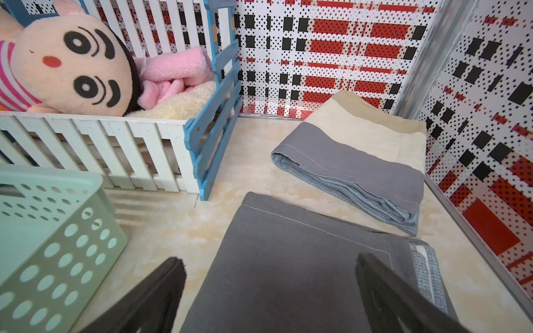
Question: my fingertips and the plush doll at x=69, y=70, less than 20 cm apart?
[a] No
[b] Yes
Answer: a

Question: How far apart are the jaw tips and the mint-green basket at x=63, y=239?
[a] 15.9 cm
[b] 24.7 cm
Answer: a

Question: In this picture, the crib is left of the gripper or right?
[a] left
[b] right
Answer: a

Question: How far forward of the tool tip is the crib, along the tool axis?
[a] 15.6 cm
[b] 9.2 cm
[c] 26.6 cm
[d] 5.4 cm
Answer: a

